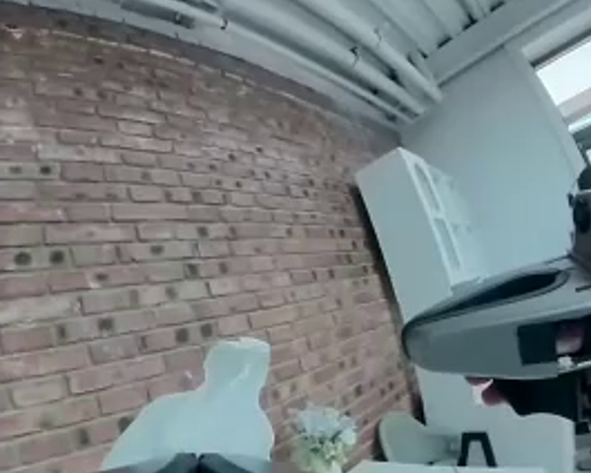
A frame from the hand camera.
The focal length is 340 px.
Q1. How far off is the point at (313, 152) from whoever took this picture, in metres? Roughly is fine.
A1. It's roughly 1.73 m from the lens.

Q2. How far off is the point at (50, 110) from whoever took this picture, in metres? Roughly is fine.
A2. It's roughly 0.73 m from the lens.

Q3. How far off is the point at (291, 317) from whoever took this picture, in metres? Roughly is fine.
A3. It's roughly 1.12 m from the lens.

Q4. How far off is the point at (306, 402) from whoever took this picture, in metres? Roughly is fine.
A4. It's roughly 1.02 m from the lens.

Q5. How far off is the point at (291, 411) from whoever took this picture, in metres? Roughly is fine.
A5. It's roughly 0.96 m from the lens.

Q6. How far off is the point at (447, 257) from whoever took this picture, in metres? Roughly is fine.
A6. It's roughly 1.52 m from the lens.

